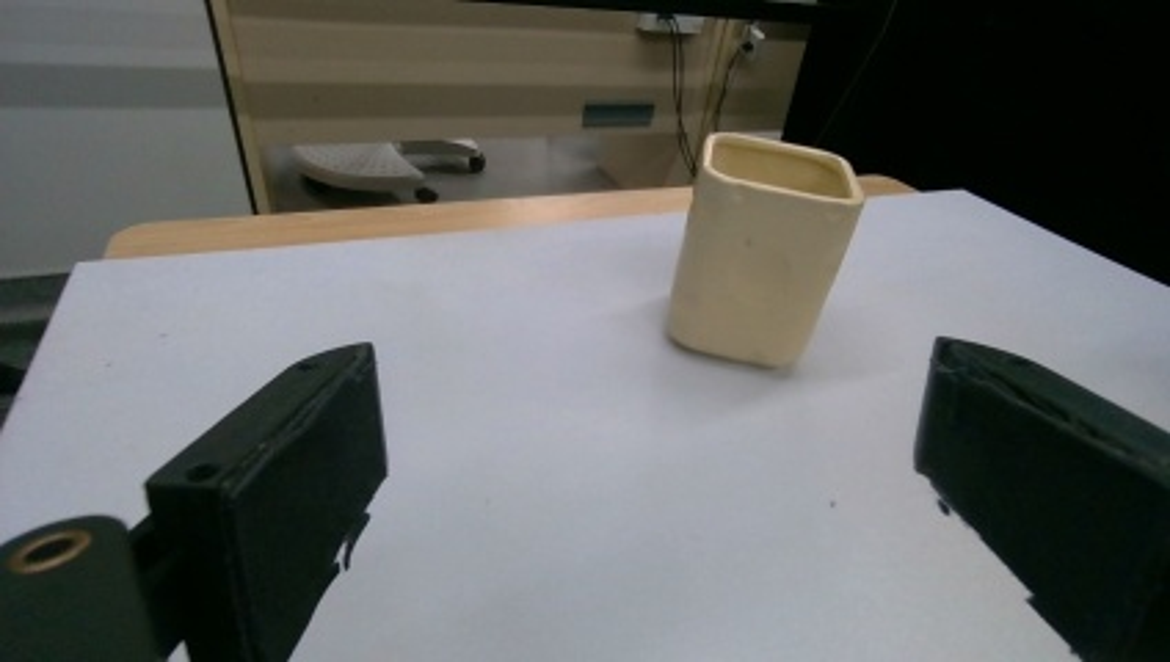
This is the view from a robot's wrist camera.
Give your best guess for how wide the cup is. Close to 7.9cm.
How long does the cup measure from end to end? Roughly 12.9cm.
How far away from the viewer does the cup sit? I'd say 29.0cm.
